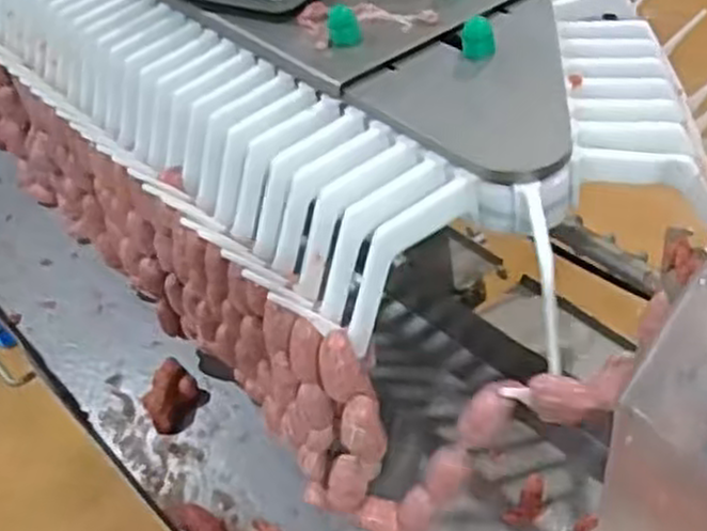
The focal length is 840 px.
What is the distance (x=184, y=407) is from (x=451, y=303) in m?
0.366

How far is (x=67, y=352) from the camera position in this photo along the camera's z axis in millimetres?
1232

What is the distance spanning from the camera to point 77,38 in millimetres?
1101

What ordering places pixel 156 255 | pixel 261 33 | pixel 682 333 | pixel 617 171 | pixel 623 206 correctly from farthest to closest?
pixel 623 206, pixel 156 255, pixel 261 33, pixel 617 171, pixel 682 333

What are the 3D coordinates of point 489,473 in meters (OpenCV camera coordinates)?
(0.157, 0.240, 0.955)

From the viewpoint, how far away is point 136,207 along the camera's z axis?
0.996 metres

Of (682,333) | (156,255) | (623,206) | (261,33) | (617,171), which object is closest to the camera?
(682,333)

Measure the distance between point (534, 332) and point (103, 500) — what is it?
1.175m

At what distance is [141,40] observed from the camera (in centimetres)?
103.3

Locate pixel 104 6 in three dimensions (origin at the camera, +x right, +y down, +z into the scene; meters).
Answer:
(-0.323, -0.337, 1.133)

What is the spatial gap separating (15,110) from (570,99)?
0.990m

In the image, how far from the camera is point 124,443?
1.074 meters

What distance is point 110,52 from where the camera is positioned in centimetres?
103.8

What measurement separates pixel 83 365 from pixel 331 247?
2.001 ft

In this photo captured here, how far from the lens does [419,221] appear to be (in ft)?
2.220

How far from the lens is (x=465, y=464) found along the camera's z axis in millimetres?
665

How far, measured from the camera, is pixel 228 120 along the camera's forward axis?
837 mm

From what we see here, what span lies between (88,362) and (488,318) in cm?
55.9

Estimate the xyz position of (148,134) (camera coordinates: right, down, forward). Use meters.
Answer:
(-0.228, -0.147, 0.971)

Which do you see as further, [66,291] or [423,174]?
[66,291]

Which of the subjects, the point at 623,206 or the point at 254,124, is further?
the point at 623,206

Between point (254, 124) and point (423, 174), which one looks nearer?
point (423, 174)

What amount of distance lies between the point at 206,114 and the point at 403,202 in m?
0.262
